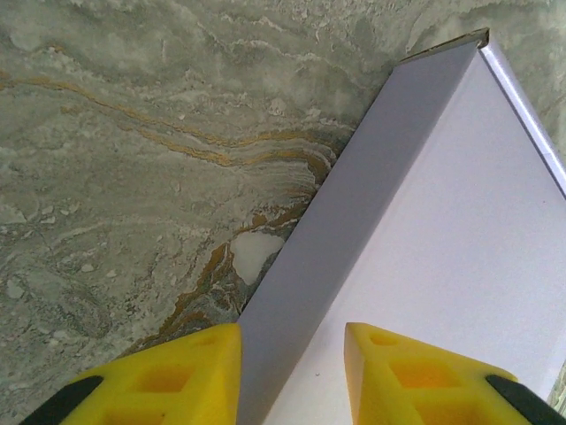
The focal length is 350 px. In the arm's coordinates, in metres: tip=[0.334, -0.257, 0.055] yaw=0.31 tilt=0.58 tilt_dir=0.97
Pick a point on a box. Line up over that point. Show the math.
Box: pixel (442, 221)
Spot straight below the gripper: (273, 326)
Offset right in the image ≈ 0.056 m
Offset up in the image ≈ 0.030 m
Image right, in the arm's axes = (cos(yaw), sin(yaw)) = (cos(0.31), sin(0.31)) = (0.952, 0.305)
Image up, in the arm's axes = (-sin(yaw), cos(yaw)) = (-0.305, 0.952)
Move = offset right × image right + offset up × image up = 0.056 × (0.952, 0.305) + 0.030 × (-0.305, 0.952) = (0.044, 0.046) m
Target = tip + move = (0.334, -0.257) + (0.044, 0.046) = (0.378, -0.211) m
Distance to move = √(0.044² + 0.046²) = 0.064 m
Already lined up (within 0.02 m)? 0.064 ≥ 0.02, so no
